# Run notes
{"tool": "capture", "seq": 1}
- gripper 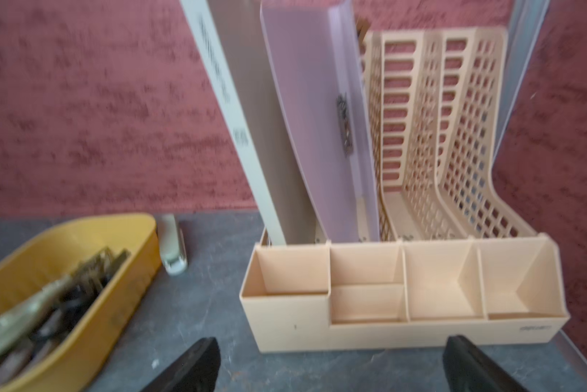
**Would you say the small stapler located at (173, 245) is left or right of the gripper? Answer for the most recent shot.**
left

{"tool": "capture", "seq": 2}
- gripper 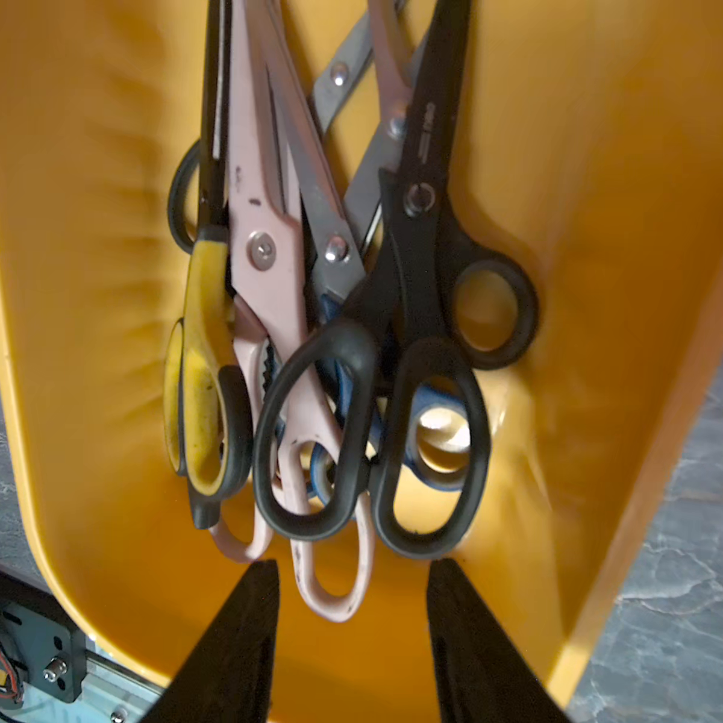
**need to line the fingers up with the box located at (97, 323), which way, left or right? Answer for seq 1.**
left

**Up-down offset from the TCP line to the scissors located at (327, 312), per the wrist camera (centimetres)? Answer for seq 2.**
up 3.9

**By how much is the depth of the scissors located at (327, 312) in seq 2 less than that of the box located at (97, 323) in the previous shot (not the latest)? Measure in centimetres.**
11.9

